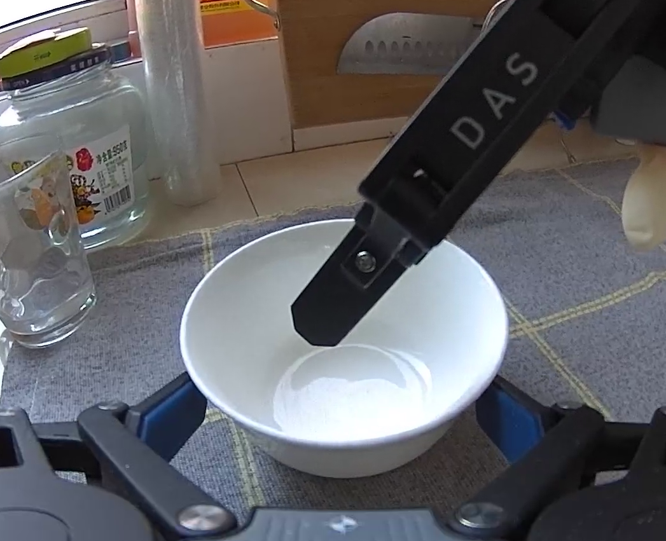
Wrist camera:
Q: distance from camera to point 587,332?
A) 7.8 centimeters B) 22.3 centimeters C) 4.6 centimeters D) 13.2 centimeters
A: B
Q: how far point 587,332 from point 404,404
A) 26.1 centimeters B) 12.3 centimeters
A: B
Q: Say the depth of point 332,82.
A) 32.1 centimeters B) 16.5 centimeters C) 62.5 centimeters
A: A
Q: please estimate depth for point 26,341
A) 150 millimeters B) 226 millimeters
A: B
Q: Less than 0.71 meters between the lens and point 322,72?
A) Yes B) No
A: A
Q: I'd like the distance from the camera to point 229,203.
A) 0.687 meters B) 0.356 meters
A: B
